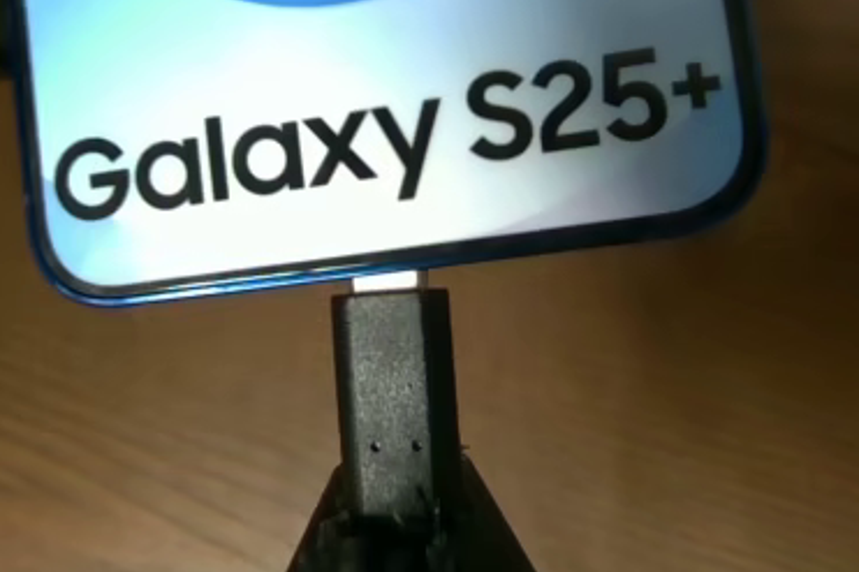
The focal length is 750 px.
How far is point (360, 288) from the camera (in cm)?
7.9
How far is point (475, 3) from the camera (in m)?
0.075
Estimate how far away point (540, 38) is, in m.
0.074
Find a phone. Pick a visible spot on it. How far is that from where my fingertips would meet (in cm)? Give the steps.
Where the fingertips would meet: at (382, 530), depth ≈ 9.5 cm
Phone: at (383, 47), depth ≈ 7.6 cm
Forward = object depth - fingertip depth = 7.6 - 9.5 = -1.9 cm
Right of the fingertips ≈ 0.0 cm
Down from the fingertips ≈ -5.6 cm
Straight-line distance = sqrt(forward^2 + right^2 + down^2) = sqrt((-1.9)^2 + 0.0^2 + (-5.6)^2) = 5.9 cm
